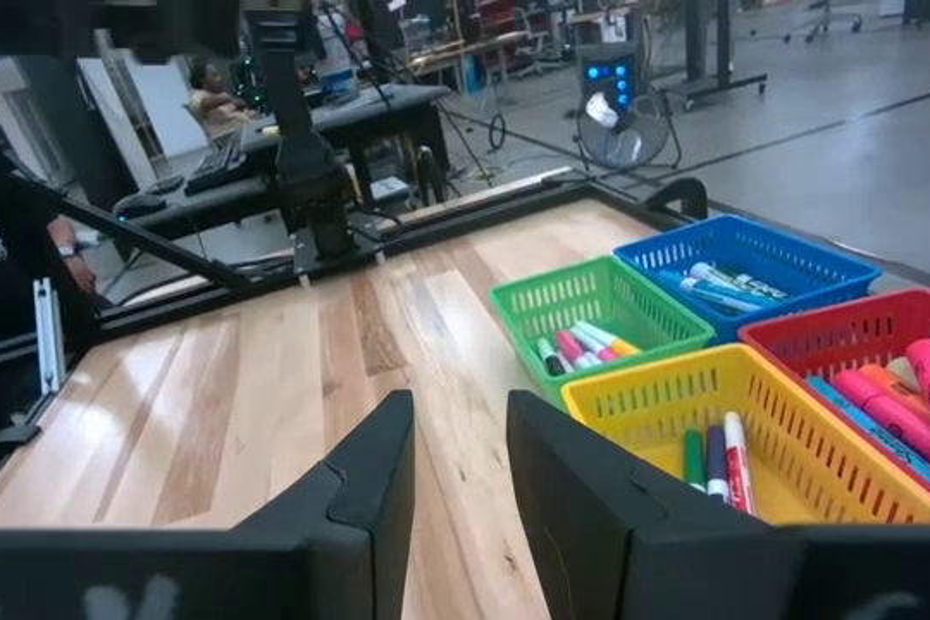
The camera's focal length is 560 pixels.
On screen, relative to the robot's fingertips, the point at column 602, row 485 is lower.
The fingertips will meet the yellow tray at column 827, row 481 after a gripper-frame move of 7.6 inches right, 4.6 inches down and 5.0 inches forward.
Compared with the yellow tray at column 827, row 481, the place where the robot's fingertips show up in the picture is higher.
